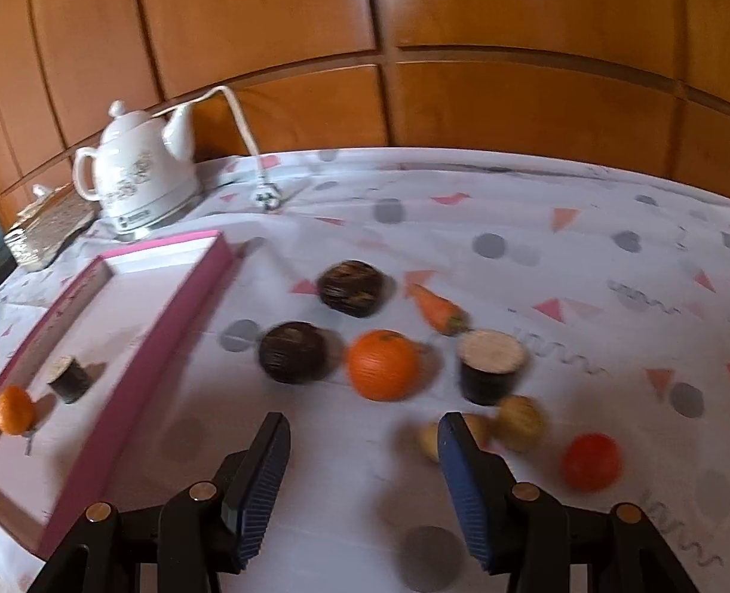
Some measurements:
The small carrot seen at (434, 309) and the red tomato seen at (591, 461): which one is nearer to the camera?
The red tomato
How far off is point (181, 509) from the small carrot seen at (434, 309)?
19.5 cm
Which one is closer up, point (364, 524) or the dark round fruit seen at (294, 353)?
Point (364, 524)
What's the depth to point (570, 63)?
32.6 cm
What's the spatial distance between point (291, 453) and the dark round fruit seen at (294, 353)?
5.6 cm
